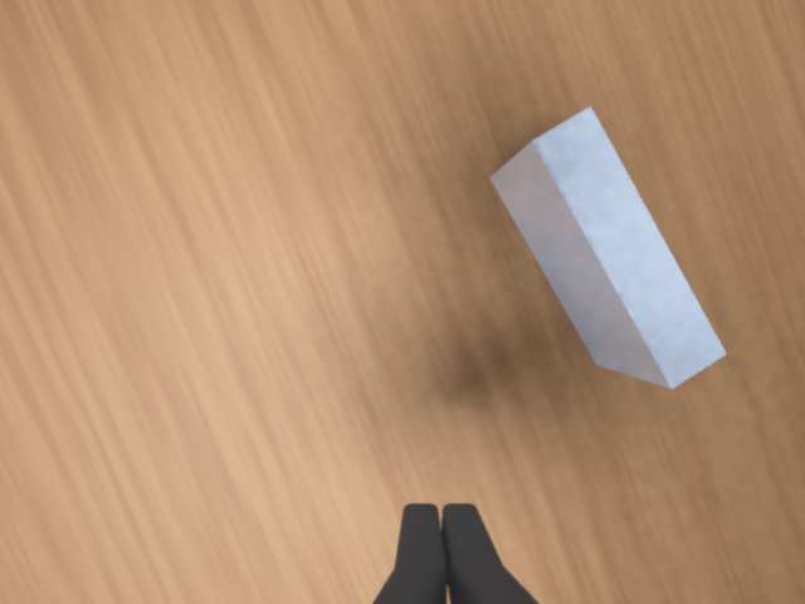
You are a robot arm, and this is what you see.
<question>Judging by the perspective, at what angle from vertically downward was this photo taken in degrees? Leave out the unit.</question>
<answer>5</answer>
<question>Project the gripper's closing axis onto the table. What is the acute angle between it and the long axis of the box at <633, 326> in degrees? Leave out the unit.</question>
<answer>59</answer>
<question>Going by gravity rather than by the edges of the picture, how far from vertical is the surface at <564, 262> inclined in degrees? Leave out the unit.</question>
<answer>0</answer>
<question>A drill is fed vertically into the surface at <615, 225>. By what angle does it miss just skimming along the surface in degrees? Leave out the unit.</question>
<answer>90</answer>
